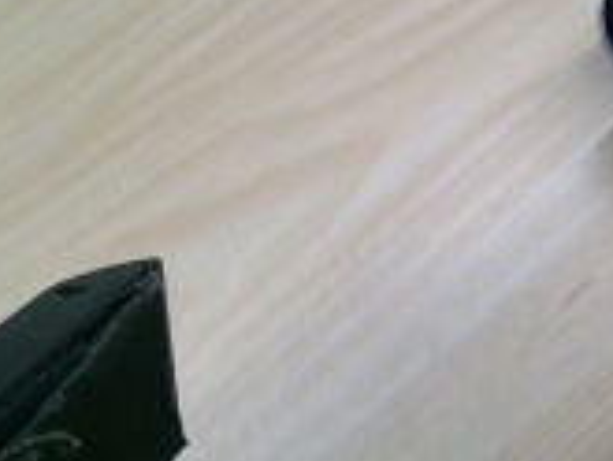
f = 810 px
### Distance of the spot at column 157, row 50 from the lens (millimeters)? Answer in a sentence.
The spot at column 157, row 50 sits 226 millimeters from the camera.

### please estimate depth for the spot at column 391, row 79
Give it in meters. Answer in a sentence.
The spot at column 391, row 79 has a depth from the camera of 0.200 meters.

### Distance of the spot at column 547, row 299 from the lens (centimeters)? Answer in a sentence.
The distance from the camera to the spot at column 547, row 299 is 16.1 centimeters.

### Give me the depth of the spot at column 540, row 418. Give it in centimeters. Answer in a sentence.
The camera is separated from the spot at column 540, row 418 by 15.1 centimeters.

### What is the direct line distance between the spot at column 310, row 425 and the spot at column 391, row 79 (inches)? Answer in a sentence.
From the spot at column 310, row 425 to the spot at column 391, row 79 it is 3.4 inches.

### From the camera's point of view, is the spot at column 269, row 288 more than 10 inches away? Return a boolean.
False

